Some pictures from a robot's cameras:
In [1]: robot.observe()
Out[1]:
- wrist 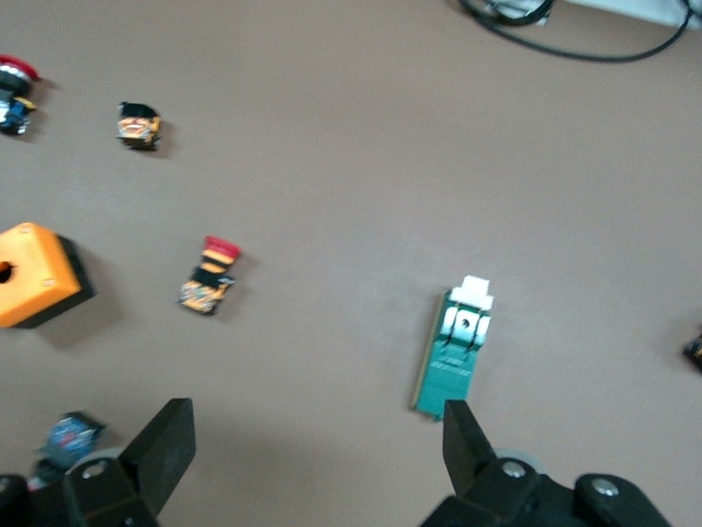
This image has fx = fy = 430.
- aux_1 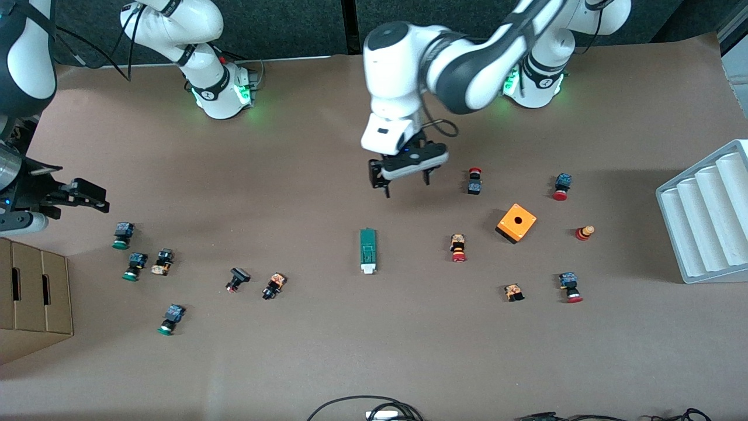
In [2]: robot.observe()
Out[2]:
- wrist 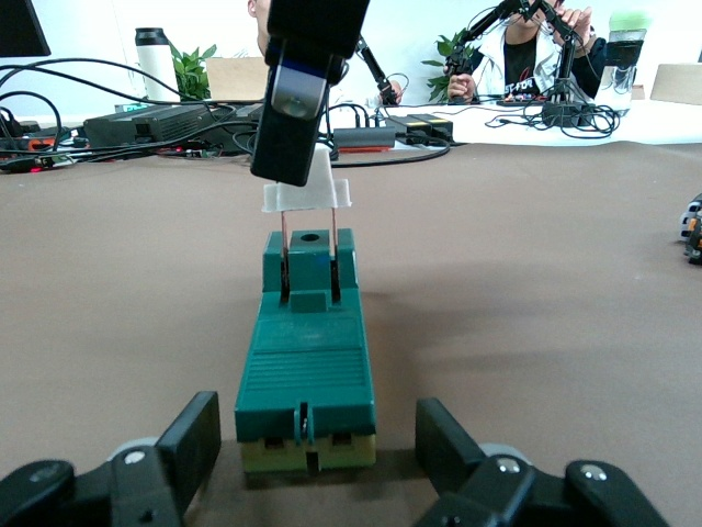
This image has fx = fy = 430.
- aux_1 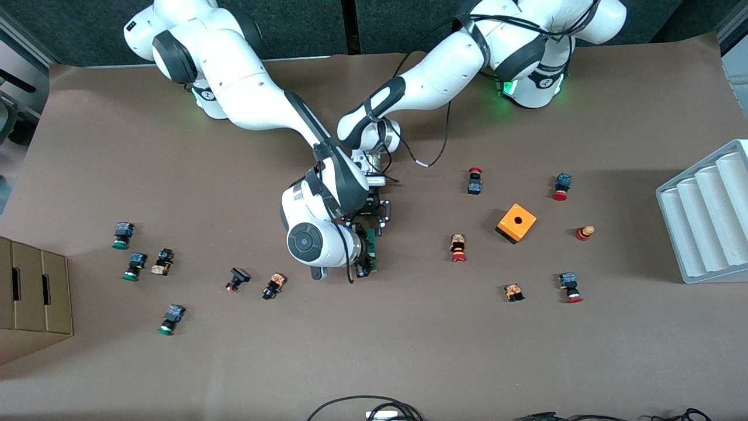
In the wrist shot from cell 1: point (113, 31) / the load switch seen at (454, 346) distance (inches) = 21.2
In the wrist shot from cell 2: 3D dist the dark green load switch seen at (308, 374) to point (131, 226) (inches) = 11.5
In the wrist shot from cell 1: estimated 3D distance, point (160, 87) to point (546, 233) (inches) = 18.5
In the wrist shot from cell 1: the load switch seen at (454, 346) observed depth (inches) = 16.0
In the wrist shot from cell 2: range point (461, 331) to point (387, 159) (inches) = 15.0
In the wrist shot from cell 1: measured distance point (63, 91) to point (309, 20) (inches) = 11.9
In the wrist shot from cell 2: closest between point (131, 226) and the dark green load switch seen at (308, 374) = dark green load switch seen at (308, 374)
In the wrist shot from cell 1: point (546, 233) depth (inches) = 18.0
